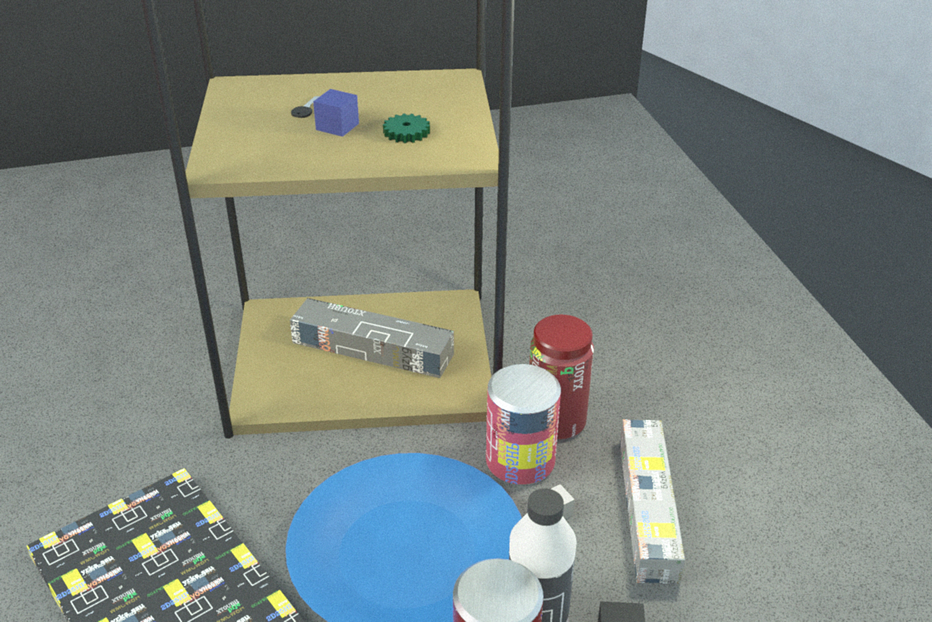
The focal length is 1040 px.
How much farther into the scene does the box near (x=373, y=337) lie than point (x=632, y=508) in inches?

6.8 in.

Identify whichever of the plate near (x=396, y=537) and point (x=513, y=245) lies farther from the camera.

Point (x=513, y=245).

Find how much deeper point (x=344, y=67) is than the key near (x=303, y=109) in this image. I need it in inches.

23.3 in.

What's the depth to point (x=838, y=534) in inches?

41.1 in.

